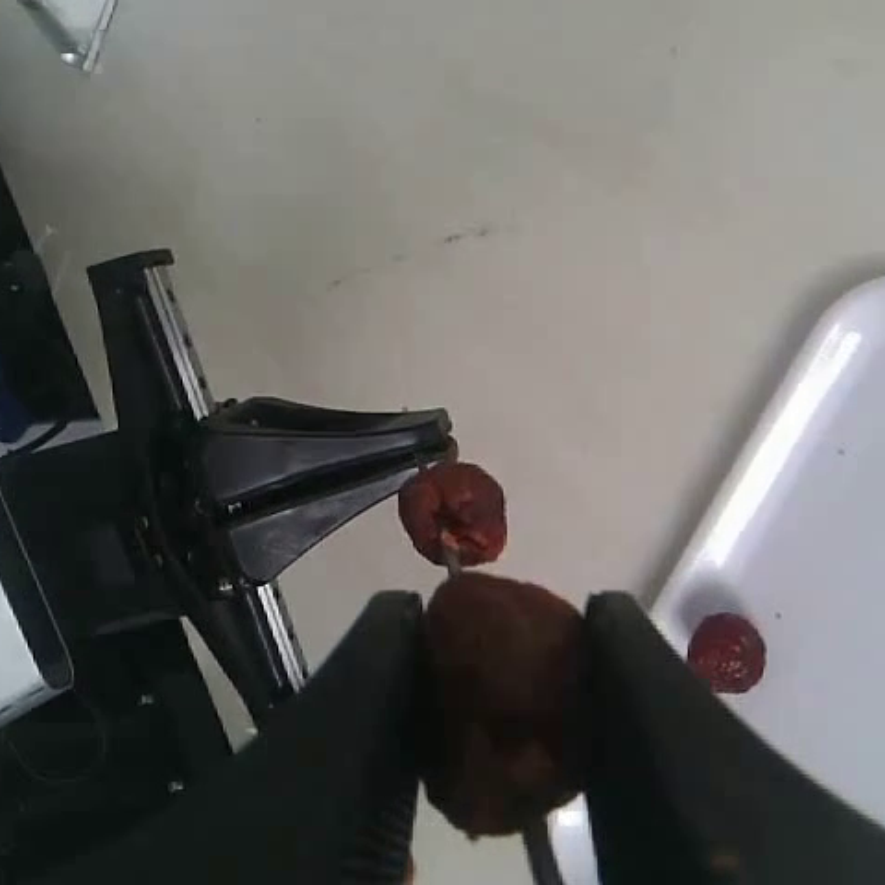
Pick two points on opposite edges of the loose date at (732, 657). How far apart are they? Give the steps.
Real size ≈ 2.6 cm
Opposite edges: (698, 623), (757, 681)
Size in the image = sqrt((757 - 698)^2 + (681 - 623)^2) = 83 px
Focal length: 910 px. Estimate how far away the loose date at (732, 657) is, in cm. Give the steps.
Depth = focal length * real size / size in the image = 910 * 2.6 / 83 = 28.5 cm
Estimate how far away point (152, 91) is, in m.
0.917
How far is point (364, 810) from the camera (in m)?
0.075
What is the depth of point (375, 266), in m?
0.545
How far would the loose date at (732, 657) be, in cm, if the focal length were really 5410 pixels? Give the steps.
Depth = focal length * real size / size in the image = 5410 * 2.6 / 83 = 169.5 cm
